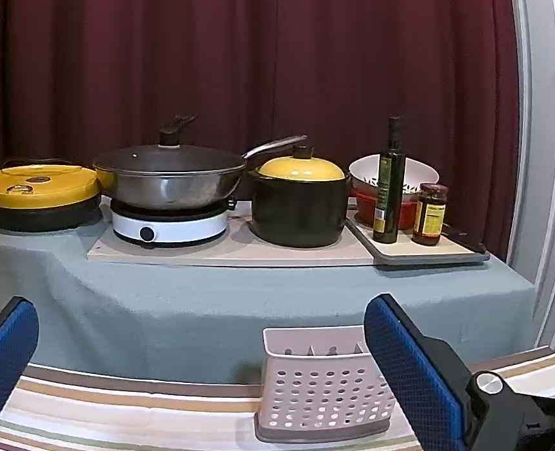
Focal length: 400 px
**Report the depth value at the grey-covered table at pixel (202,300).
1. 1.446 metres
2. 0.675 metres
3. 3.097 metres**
2

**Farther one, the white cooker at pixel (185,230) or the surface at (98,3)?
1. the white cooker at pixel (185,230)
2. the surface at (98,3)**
2

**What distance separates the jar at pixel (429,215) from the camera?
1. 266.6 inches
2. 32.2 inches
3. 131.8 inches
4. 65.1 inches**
2

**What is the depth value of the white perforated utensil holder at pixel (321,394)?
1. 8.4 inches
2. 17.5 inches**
2

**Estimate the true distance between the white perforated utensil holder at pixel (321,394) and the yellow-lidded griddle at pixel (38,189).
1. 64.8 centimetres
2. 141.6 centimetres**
1

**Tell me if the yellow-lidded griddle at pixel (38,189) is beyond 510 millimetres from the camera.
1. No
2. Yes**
2

